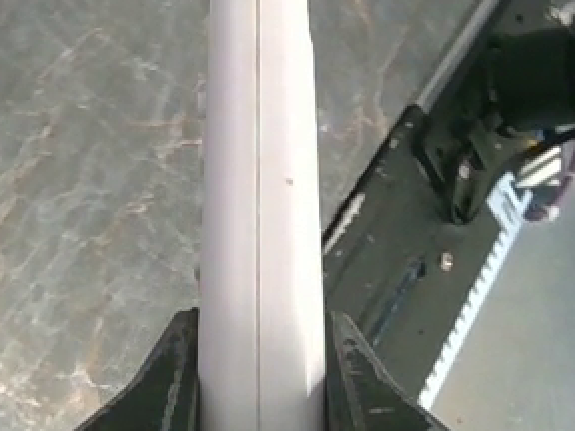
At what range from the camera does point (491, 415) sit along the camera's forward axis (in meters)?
0.558

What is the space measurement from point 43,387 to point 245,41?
0.792 ft

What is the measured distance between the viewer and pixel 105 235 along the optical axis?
36.0 cm

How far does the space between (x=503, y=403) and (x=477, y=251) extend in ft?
0.341

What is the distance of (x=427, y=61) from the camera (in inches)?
20.84

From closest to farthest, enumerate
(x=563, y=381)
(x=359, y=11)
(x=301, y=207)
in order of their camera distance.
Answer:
(x=301, y=207), (x=359, y=11), (x=563, y=381)

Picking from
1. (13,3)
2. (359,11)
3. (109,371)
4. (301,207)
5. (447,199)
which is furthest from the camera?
(447,199)

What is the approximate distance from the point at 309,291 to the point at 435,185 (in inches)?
16.36

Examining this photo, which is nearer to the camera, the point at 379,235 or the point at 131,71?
the point at 131,71

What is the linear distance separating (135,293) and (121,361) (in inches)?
1.15

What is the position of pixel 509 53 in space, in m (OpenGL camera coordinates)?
(0.139, 0.102, -0.544)

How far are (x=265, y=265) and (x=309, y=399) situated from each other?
0.063 feet

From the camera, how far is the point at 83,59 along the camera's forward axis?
0.357 metres

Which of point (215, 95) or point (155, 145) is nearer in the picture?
point (215, 95)

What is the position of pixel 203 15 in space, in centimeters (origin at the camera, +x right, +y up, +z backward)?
(-4.0, 9.4, -40.4)

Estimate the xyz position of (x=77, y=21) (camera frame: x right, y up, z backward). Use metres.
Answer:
(-0.087, 0.080, -0.356)

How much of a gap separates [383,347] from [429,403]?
0.188 ft

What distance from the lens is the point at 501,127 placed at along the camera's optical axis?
1.823 feet

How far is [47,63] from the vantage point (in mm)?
346

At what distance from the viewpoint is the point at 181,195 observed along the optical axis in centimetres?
39.0

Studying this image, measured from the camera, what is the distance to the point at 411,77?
51.7 cm

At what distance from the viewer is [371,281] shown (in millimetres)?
477
